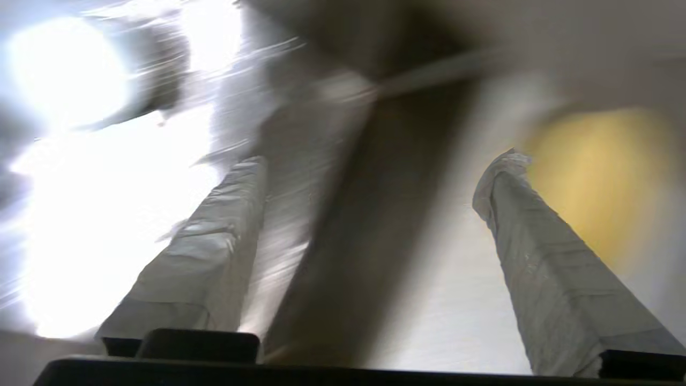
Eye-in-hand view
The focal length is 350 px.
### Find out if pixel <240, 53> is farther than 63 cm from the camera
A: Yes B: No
B

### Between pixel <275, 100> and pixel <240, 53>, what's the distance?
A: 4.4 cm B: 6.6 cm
B

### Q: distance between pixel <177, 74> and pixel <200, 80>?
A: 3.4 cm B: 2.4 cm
B

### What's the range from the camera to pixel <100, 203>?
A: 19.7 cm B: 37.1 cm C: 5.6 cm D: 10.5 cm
B

